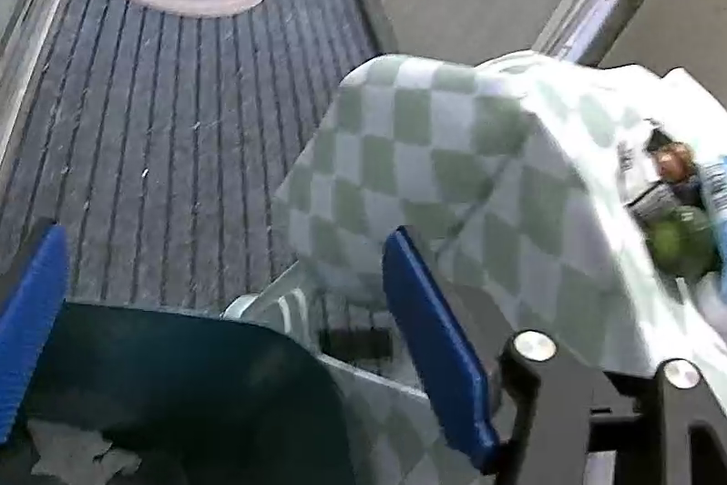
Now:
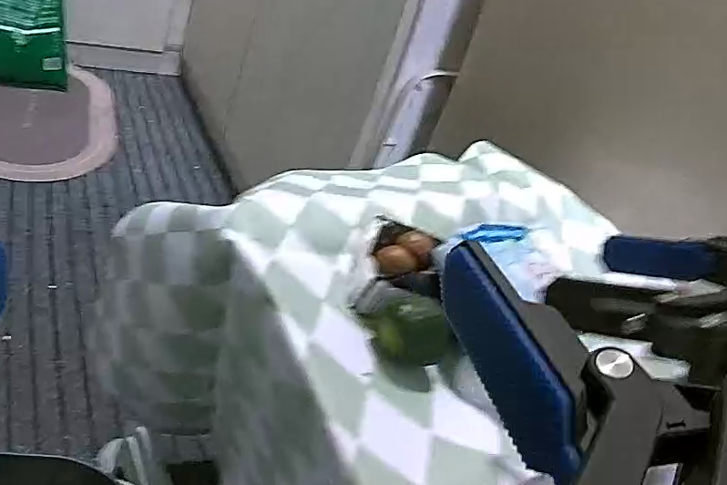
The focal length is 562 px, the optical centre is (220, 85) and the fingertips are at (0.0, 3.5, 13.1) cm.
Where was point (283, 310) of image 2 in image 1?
[596, 197]
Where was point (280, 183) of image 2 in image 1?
[537, 64]
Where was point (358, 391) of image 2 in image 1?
[648, 292]
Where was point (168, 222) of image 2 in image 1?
[432, 80]
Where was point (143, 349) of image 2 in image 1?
[366, 213]
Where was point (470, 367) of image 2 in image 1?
[712, 287]
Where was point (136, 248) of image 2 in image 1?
[381, 101]
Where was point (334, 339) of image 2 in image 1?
[627, 236]
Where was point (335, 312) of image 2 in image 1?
[621, 207]
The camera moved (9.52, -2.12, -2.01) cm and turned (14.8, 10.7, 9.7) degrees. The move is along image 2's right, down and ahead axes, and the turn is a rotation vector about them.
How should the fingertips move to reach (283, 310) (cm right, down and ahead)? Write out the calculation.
Match in image 1: (596, 197)
Lens distortion: too large to triangulate
Estimated depth ≈ 21.0 cm
Right of the camera ≈ 2.5 cm
Down from the camera ≈ 8.9 cm
From the fingertips = (right, down, depth) - fingertips = (2.5, 8.9, 21.0) - (0.0, 3.5, 13.1) = (2.5, 5.4, 7.9) cm
Is that point where the fingertips would close? no
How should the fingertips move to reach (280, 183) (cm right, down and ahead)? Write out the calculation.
Match in image 1: (537, 64)
Lens distortion: too large to triangulate
Estimated depth ≈ 34.0 cm
Right of the camera = (x - centre x) · depth / focal length = (280 - 220) · 34.0 / 562 = 3.6 cm
Down from the camera = (y - centre y) · depth / focal length = (183 - 85) · 34.0 / 562 = 5.9 cm
From the fingertips = (right, down, depth) - fingertips = (3.6, 5.9, 34.0) - (0.0, 3.5, 13.1) = (3.6, 2.4, 20.9) cm
Is that point where the fingertips would close? no
